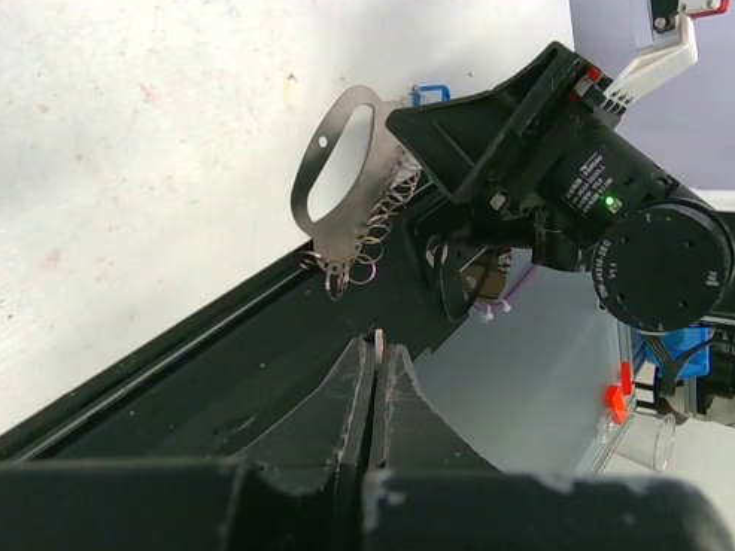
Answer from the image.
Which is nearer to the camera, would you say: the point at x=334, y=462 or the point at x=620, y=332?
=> The point at x=334, y=462.
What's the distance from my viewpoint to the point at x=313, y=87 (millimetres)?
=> ~407 millimeters.
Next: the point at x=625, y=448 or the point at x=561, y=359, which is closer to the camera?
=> The point at x=561, y=359.
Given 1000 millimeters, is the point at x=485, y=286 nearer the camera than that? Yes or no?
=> Yes.
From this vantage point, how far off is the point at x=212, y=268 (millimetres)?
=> ~369 millimeters.
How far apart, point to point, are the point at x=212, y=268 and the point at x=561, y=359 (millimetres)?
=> ~531 millimeters.
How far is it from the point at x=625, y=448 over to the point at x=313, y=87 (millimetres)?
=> ~780 millimeters.
